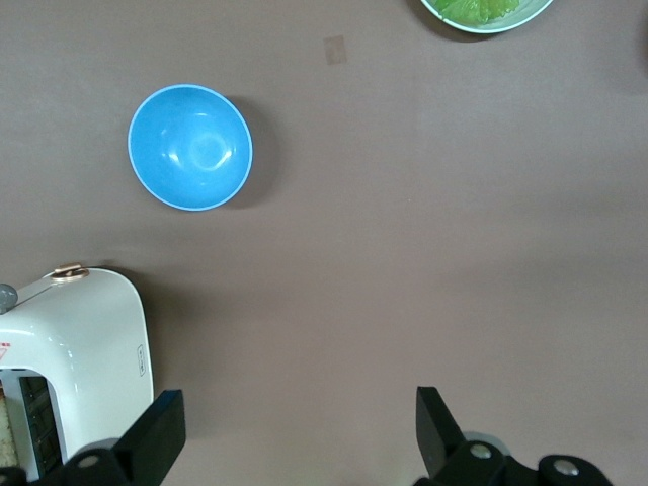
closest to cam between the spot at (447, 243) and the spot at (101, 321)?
the spot at (101, 321)
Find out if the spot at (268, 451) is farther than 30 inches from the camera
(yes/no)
no
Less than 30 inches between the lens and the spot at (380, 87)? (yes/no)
yes
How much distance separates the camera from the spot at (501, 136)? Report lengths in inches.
19.2 inches
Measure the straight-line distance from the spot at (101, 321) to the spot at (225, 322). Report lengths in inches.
6.1 inches
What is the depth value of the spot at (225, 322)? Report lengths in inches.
21.1 inches
